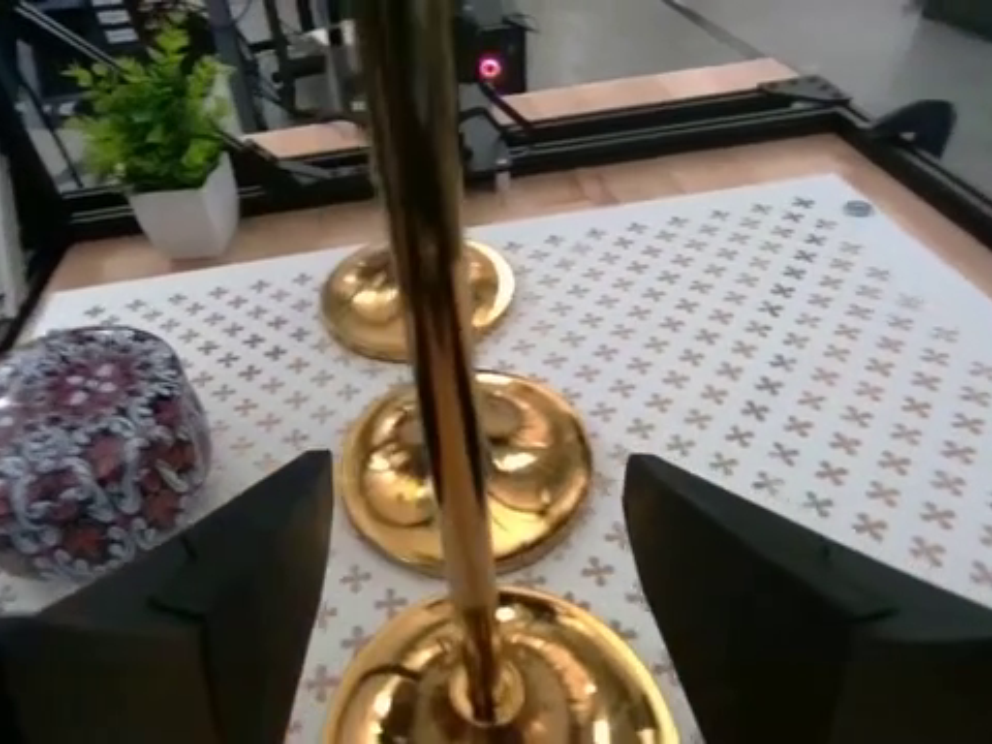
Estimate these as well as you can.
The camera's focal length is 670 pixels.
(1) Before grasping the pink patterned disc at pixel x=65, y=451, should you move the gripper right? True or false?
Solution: False
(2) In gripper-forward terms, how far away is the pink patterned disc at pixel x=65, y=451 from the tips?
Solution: 3.1 cm
